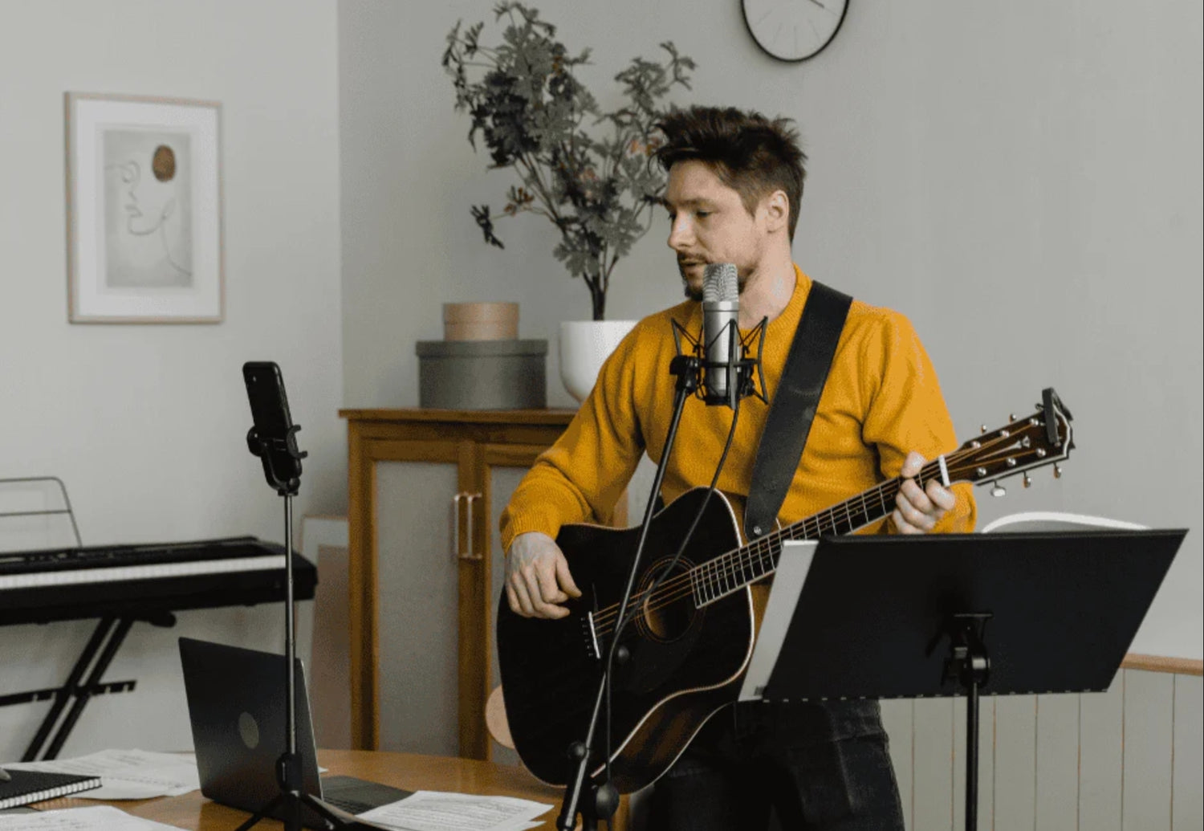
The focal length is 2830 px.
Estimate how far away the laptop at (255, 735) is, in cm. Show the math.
Edge pixels: (201, 793), (408, 793)
Real span across the view ~ 28.4 cm
Apparent span = 408 - 201 = 207 px
Distance from the camera = focal length * real span / apparent span = 2830 * 28.4 / 207 = 388.3 cm
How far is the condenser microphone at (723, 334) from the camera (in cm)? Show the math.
Edge pixels: (719, 264), (722, 404)
Real span across the view ~ 17.6 cm
Apparent span = sqrt((722 - 719)**2 + (404 - 264)**2) = 140 px
Distance from the camera = focal length * real span / apparent span = 2830 * 17.6 / 140 = 355.8 cm
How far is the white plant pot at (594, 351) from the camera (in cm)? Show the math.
Edge pixels: (634, 320), (580, 403)
Real span across the view ~ 18.8 cm
Apparent span = sqrt((634 - 580)**2 + (403 - 320)**2) = 99 px
Distance from the camera = focal length * real span / apparent span = 2830 * 18.8 / 99 = 537.4 cm
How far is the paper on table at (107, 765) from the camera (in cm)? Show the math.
Edge pixels: (8, 766), (197, 767)
Real span across the view ~ 28.0 cm
Apparent span = sqrt((197 - 8)**2 + (767 - 766)**2) = 189 px
Distance from the camera = focal length * real span / apparent span = 2830 * 28.0 / 189 = 419.3 cm
